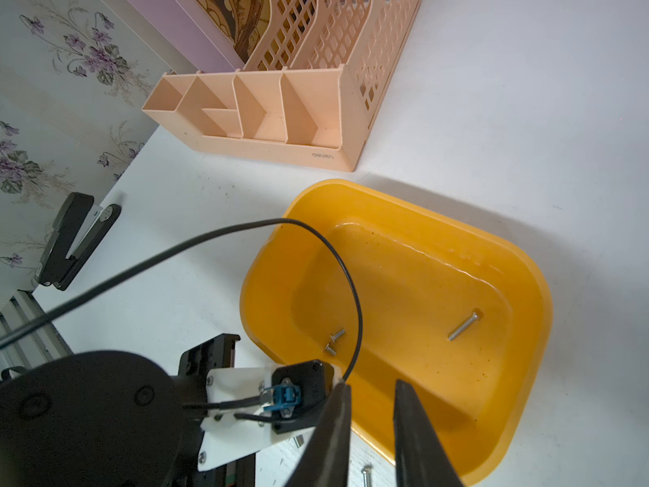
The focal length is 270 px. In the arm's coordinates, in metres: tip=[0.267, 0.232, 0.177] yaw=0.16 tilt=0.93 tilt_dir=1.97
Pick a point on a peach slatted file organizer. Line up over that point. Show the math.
Peach slatted file organizer: at (293, 110)
Going straight down, the gripper lands at: (424, 385)
Offset right in the picture ≈ -0.135 m
Offset up in the picture ≈ 0.295 m
Picture right, in the arm's axes = (cos(yaw), sin(yaw)) = (cos(0.16), sin(0.16)) = (0.987, 0.159)
Picture up, in the arm's axes = (-sin(yaw), cos(yaw)) = (-0.159, 0.987)
Move = offset right * picture right + offset up * picture up = -0.135 * (0.987, 0.159) + 0.295 * (-0.159, 0.987) = (-0.180, 0.270) m
Goal = tip + move = (0.267, 0.232) + (-0.180, 0.270) = (0.087, 0.502) m
Distance to move = sqrt((-0.180)^2 + 0.270^2) = 0.324 m
Lined up to begin with (within 0.02 m)? 0.324 >= 0.02, so no
